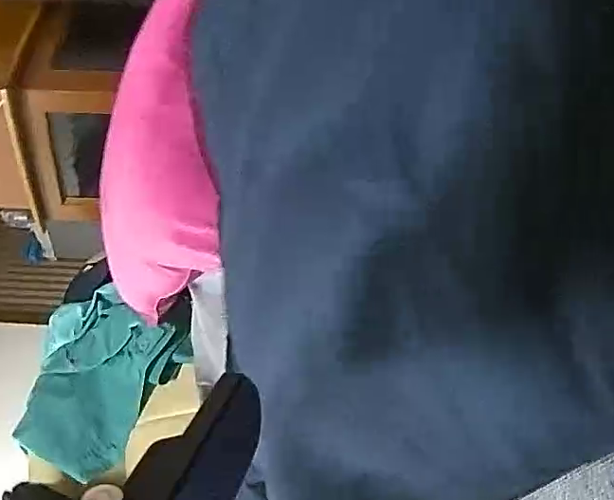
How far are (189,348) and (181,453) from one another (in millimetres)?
843

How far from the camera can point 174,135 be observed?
60.4cm

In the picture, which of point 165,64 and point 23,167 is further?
point 23,167

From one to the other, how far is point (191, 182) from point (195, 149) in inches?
1.42

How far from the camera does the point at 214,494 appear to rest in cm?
9.5

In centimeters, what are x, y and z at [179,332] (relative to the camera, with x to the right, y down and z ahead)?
(-20.6, 13.0, 91.0)

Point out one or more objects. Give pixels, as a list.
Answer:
- jacket [514, 80]

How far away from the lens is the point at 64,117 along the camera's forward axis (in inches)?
39.71

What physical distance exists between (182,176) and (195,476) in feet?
1.75

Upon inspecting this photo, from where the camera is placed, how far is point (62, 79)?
3.154 ft

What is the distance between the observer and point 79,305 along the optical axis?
1102 mm

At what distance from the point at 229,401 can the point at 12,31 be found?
3.825ft

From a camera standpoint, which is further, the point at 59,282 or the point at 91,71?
the point at 59,282

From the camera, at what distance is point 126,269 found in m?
0.72

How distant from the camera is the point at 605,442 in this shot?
9.4cm

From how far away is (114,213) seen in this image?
67.9cm

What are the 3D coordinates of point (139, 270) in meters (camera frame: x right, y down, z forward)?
(-0.204, 0.026, 0.686)

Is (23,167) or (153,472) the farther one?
(23,167)
